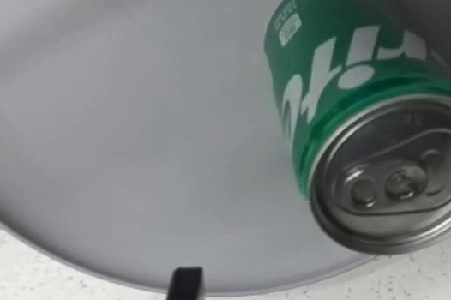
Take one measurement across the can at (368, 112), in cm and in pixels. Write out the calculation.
True size ≈ 5.0 cm
Edges: (291, 156), (447, 67)
Apparent size = √((447 - 291)² + (156 - 67)²) = 180 px
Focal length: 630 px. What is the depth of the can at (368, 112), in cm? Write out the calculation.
Distance = focal length · true size / apparent size = 630 · 5.0 / 180 = 17.5 cm
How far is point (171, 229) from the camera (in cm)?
31.3
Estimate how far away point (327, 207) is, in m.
0.182
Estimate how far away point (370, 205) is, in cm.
18.2
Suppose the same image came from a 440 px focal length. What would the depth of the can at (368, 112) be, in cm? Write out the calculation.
Distance = focal length · true size / apparent size = 440 · 5.0 / 180 = 12.2 cm
